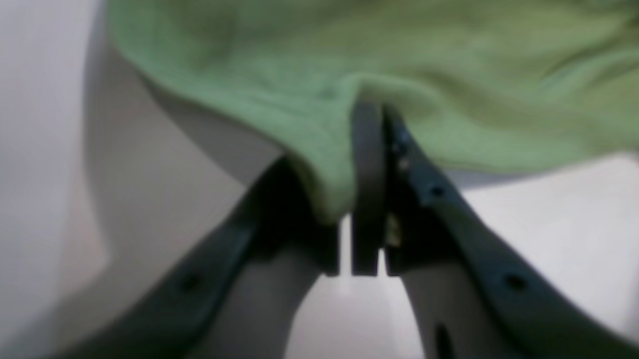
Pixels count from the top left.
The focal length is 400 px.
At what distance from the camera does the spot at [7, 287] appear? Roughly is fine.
0.12 m.

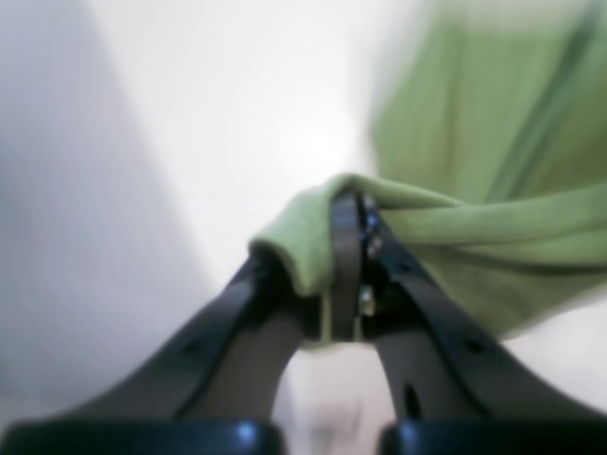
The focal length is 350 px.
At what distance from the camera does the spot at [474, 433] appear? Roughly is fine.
0.04 m.

